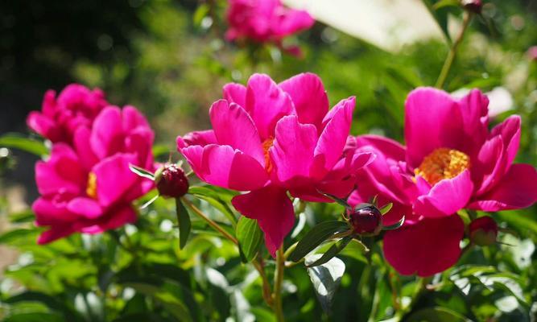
How long would the yellow stamen cluster at pixel (443, 165) be if I held it up to a ruler? Answer in centimetres.
4.1
Judging by the image, how wide do you think the cluster of petals at pixel (275, 149) is? Answer in centimetres.
11.5
Which of the yellow stamen cluster at pixel (443, 165) and the peony petal at pixel (225, 167) is the camera farther from?
yellow stamen cluster
